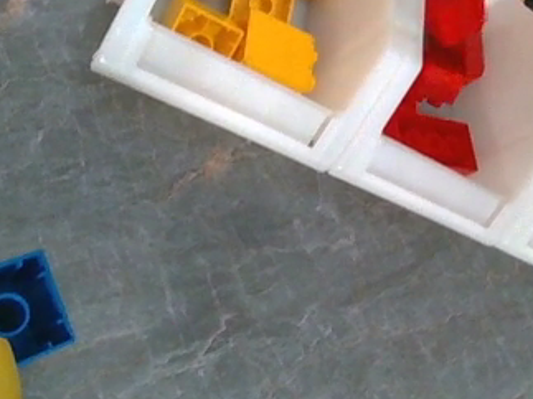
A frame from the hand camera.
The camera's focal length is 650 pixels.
Query: What's the range from the camera to the blue lego at pixel column 9, row 299? [cm]
Result: Approx. 20.0 centimeters.
Query: Which direction, left or right, aligns the end effector with the yellow lego at pixel column 281, row 51?
Result: Left.
Query: so is the blue lego at pixel column 9, row 299 left of the tool tip or what
Return a boolean.
Result: True
Query: fingertips to the yellow lego at pixel column 281, row 51, forward component along the tool axis only? [cm]
Result: Approx. 23.3 centimeters.
